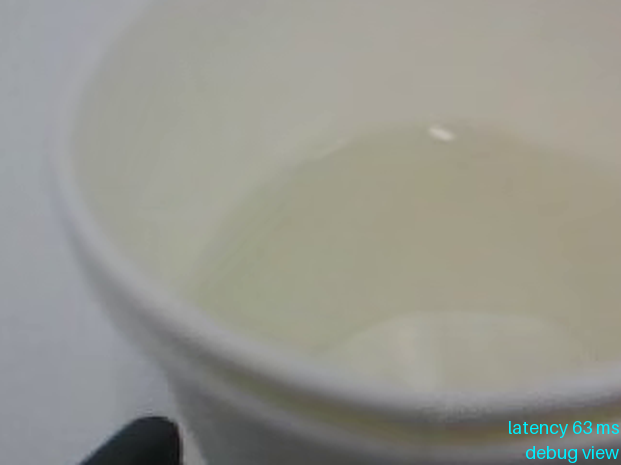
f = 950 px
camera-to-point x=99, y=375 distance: 17.2 centimeters.
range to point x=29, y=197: 21.2 centimeters.
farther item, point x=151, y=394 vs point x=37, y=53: Point x=37, y=53.
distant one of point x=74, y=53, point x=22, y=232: Point x=74, y=53.
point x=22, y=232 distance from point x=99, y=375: 4.5 centimeters.
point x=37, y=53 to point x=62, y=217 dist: 7.4 centimeters.
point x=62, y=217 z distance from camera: 20.1 centimeters.
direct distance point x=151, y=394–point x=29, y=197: 6.5 centimeters.
